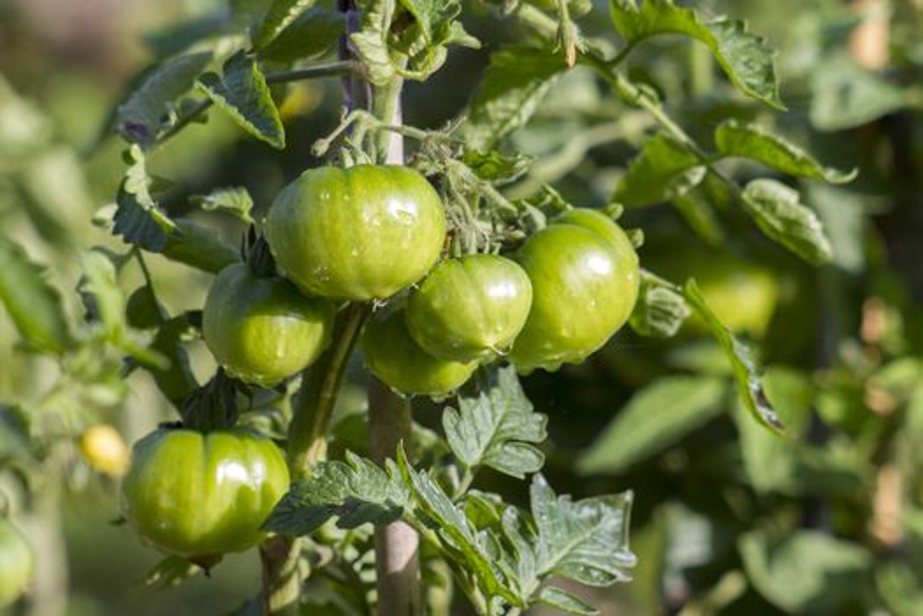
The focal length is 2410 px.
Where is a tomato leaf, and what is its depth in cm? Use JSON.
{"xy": [737, 361], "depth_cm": 99.7}
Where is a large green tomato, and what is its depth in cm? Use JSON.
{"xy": [356, 231], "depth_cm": 90.6}
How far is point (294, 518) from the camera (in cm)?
91.7
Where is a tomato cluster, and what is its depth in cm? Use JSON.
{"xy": [398, 338], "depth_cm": 95.3}
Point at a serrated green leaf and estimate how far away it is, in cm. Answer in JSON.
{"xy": [454, 528], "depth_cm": 90.3}
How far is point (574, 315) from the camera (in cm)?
95.2
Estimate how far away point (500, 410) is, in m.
1.013
